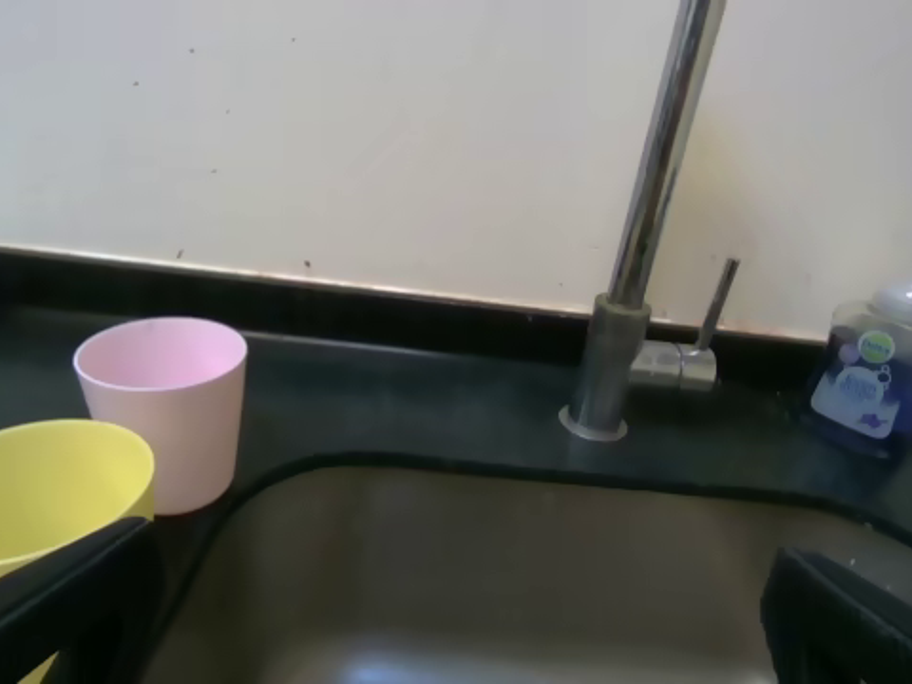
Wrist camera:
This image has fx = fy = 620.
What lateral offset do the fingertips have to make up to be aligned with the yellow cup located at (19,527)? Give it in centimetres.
Close to 17.6 cm left.
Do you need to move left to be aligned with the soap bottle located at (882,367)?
no
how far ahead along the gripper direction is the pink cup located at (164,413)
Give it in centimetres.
Approximately 13.1 cm.
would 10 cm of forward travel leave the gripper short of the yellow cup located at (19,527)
no
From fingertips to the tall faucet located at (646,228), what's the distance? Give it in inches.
I estimate 11.1 in.
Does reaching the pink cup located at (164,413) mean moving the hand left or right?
Left!
